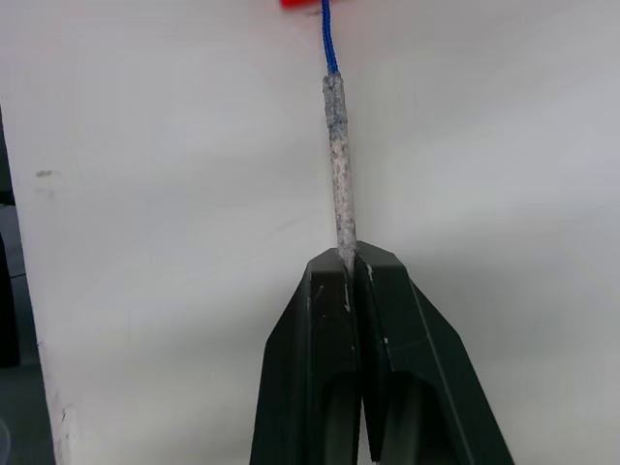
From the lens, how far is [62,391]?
95mm

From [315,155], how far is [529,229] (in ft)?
0.202

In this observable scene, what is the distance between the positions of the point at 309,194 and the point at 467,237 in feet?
0.143

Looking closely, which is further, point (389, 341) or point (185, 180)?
point (185, 180)

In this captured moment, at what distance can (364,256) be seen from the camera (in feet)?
0.278

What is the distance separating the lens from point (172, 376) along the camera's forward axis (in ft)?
0.309

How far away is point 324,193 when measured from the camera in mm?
102

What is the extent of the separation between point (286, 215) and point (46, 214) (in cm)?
6.8

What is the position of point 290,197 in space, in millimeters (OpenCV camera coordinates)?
(-6, -9, 103)

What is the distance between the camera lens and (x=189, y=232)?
0.337 ft

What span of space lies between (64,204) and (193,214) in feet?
0.124

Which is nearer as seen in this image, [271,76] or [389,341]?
[389,341]

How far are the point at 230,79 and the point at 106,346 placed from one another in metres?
0.081

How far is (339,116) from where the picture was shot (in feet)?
0.325

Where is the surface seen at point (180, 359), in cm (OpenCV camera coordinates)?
(-3.3, 3.3, 9.5)

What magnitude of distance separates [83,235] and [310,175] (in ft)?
0.213

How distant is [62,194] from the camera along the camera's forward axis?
10.7 cm

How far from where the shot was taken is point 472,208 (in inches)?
4.03

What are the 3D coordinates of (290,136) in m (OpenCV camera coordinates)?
(-0.006, -0.026, 0.106)

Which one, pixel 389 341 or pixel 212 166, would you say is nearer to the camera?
pixel 389 341

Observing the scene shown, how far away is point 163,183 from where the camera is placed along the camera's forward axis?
0.349 feet
